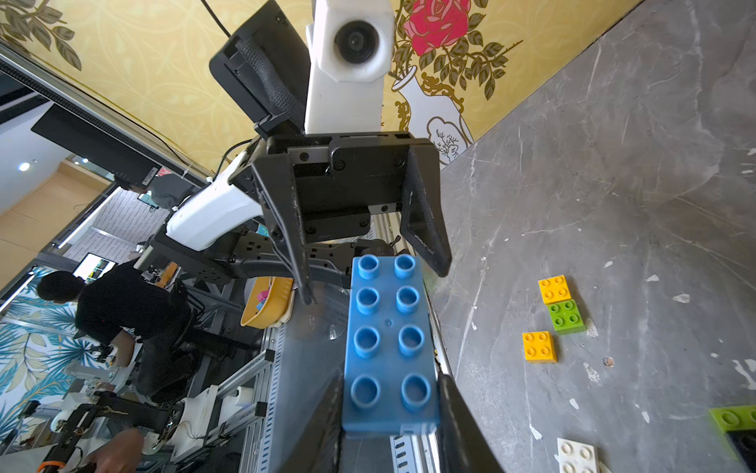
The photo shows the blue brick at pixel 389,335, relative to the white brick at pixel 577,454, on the left.
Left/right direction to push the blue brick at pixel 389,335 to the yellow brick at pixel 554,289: right.
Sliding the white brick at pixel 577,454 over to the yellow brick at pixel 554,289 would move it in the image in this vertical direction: up.
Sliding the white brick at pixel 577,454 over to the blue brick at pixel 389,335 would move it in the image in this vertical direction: up.
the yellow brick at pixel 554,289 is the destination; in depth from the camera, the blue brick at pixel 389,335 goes farther
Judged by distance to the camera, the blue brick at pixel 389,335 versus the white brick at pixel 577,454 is closer.
